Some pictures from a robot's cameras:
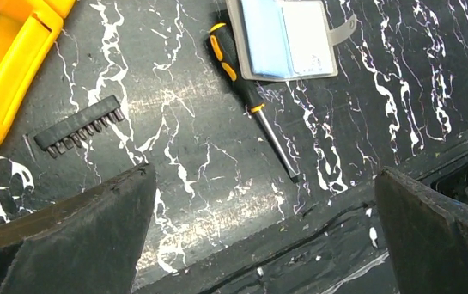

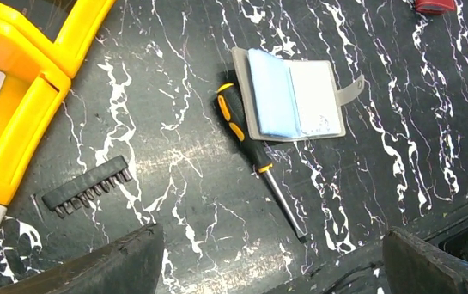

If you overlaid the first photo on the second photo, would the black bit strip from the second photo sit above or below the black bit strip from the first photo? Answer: below
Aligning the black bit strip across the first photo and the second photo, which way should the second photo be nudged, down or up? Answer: up
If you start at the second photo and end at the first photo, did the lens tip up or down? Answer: down
